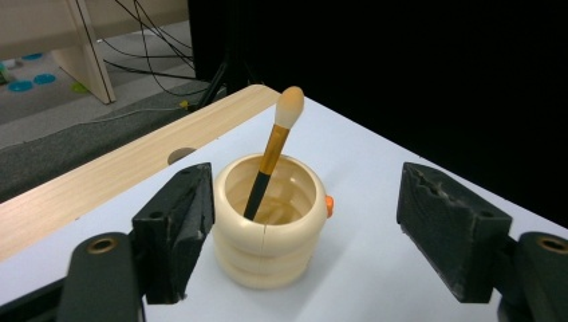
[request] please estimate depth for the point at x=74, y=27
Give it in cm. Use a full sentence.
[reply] The point at x=74, y=27 sits 126.0 centimetres from the camera.
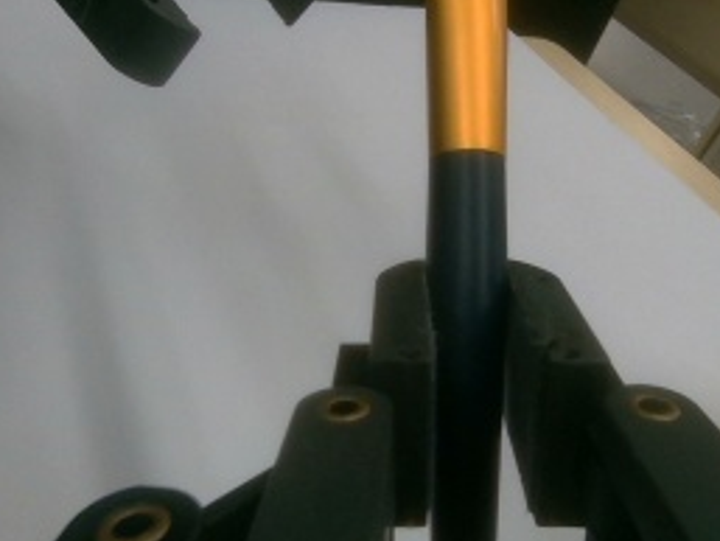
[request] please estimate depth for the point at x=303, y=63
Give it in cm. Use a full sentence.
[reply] The point at x=303, y=63 sits 44.9 centimetres from the camera.
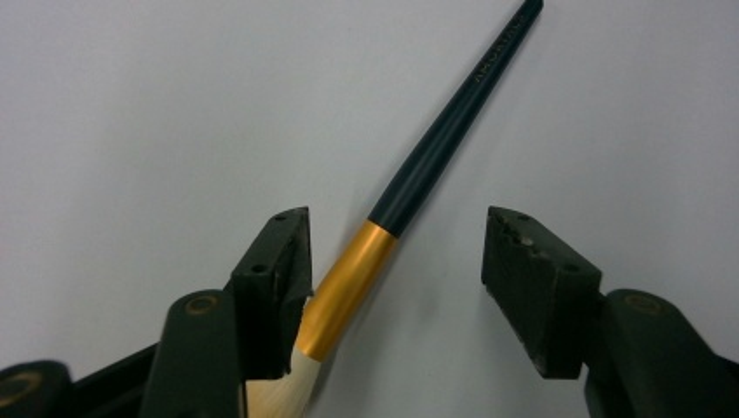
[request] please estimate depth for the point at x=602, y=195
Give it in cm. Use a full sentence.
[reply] The point at x=602, y=195 sits 13.1 centimetres from the camera.
